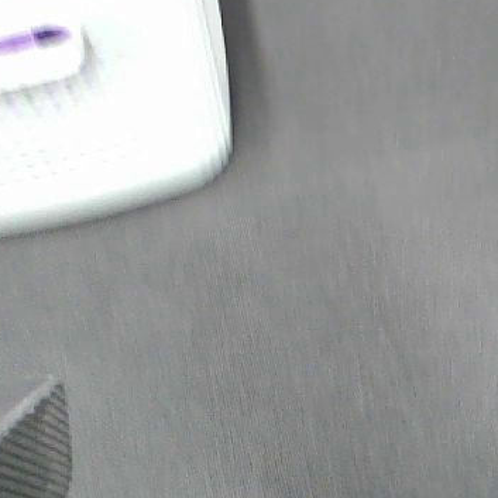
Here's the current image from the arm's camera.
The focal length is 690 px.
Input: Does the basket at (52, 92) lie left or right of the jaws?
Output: Left.
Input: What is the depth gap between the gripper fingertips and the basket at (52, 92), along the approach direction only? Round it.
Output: 10in.
